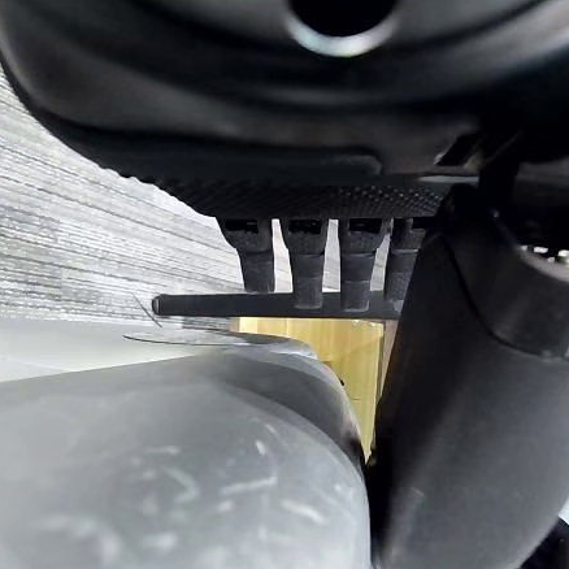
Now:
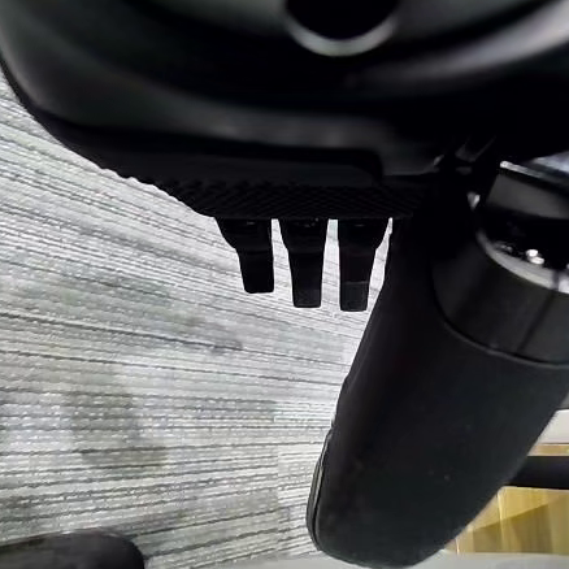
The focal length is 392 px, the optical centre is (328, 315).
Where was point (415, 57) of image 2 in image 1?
on the gripper
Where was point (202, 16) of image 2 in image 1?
on the gripper
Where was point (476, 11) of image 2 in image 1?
on the gripper
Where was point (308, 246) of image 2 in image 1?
on the gripper
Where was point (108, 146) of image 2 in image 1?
on the gripper
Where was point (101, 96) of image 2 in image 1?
on the gripper
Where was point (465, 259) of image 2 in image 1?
on the gripper
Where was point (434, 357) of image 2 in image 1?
on the gripper
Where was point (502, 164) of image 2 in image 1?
on the gripper
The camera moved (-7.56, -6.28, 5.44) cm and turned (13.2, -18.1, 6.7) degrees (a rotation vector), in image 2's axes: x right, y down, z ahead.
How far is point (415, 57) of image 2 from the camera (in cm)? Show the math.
In image 1: it moves with the camera, so can't triangulate
Depth: about 4.3 cm
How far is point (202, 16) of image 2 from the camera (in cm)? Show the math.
In image 1: it moves with the camera, so can't triangulate
Depth: about 4.0 cm
